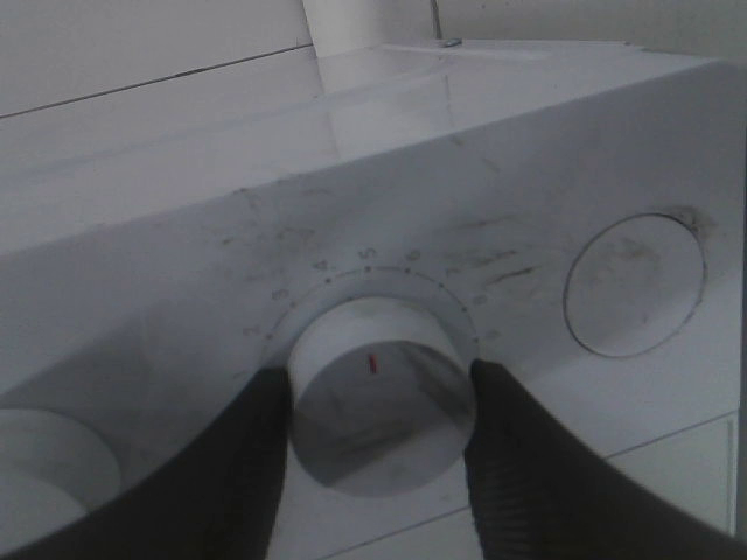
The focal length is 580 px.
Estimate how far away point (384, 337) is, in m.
0.11
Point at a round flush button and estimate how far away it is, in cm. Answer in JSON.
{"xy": [636, 286], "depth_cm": 13.6}
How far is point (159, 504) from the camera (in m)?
0.07
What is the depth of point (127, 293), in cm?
11.2
